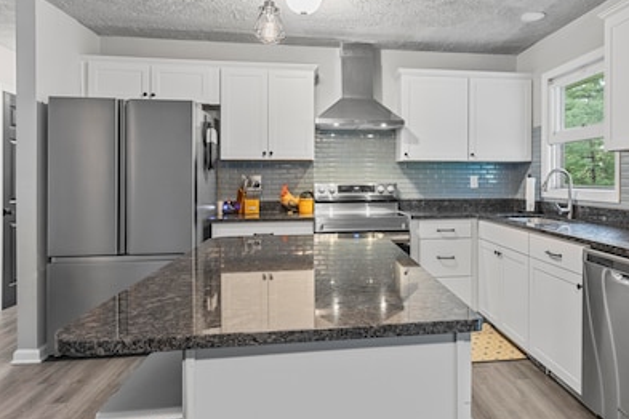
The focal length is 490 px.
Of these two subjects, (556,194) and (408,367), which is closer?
(408,367)

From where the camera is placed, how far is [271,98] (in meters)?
4.42

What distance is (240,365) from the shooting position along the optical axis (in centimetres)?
115

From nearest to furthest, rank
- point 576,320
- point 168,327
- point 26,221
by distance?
point 168,327 < point 576,320 < point 26,221

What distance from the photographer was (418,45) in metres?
4.57

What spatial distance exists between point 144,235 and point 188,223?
31 centimetres

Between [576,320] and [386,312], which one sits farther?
[576,320]

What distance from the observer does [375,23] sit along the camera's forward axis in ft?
13.0

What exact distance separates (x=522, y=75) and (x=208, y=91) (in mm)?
2881

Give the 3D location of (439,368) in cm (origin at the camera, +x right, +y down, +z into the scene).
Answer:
(30, 38, 117)

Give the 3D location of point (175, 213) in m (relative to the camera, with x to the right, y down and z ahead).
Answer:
(-0.98, 0.02, 3.77)

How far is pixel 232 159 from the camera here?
4.50 metres

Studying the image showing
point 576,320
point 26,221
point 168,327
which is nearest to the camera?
point 168,327

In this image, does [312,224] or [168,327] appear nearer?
[168,327]

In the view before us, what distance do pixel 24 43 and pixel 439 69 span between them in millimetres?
3290

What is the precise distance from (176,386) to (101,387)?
2.09 m

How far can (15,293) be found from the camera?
5.64 metres

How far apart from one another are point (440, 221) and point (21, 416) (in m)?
3.03

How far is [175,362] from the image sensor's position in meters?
1.58

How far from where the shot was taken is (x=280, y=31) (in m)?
2.28

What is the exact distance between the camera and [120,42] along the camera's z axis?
473cm

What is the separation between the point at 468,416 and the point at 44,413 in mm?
2572

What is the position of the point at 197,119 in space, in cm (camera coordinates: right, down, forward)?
(-85, -69, 385)
